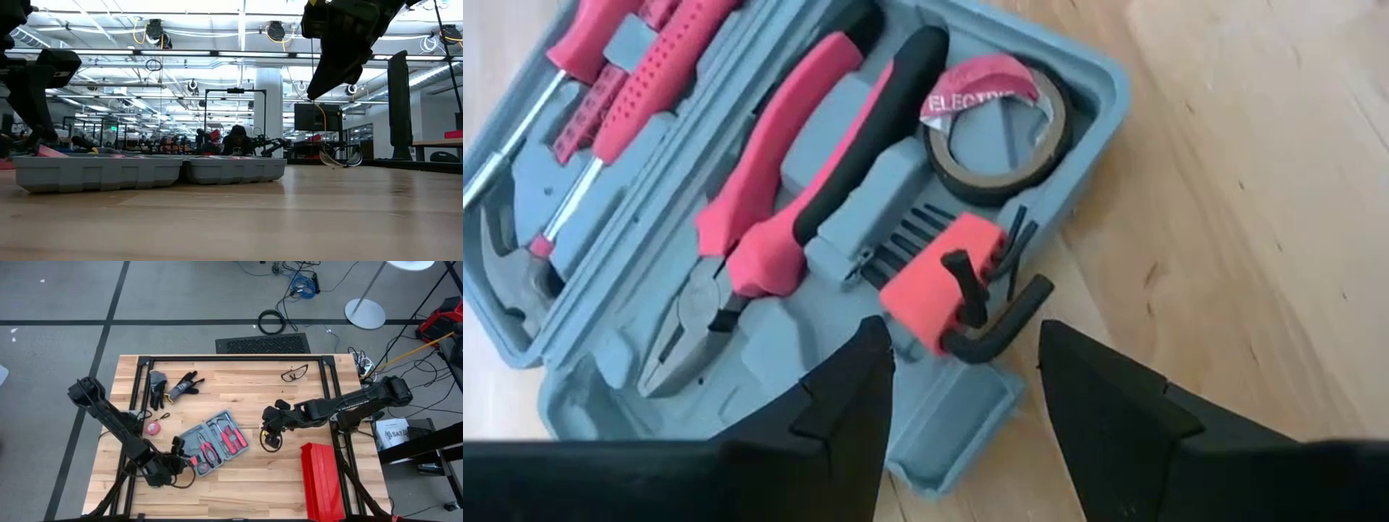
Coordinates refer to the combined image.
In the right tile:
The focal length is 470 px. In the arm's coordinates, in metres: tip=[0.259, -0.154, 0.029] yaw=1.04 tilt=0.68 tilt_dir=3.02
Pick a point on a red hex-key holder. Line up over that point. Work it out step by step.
Red hex-key holder: pixel (948, 283)
Going straight down, the gripper lands at: (999, 358)
Offset right in the image ≈ -0.009 m
Offset up in the image ≈ 0.019 m
Image right, in the arm's axes = (cos(yaw), sin(yaw)) = (cos(1.04), sin(1.04)) = (0.506, 0.862)
Image up, in the arm's axes = (-sin(yaw), cos(yaw)) = (-0.862, 0.506)
Move = offset right · image right + offset up · image up = -0.009 · (0.506, 0.862) + 0.019 · (-0.862, 0.506) = (-0.021, 0.002) m
Goal = tip + move = (0.259, -0.154) + (-0.021, 0.002) = (0.238, -0.152) m
Length of the move = √((-0.021)² + 0.002²) = 0.021 m
Already lined up (within 0.02 m)? 0.021 ≥ 0.02, so no
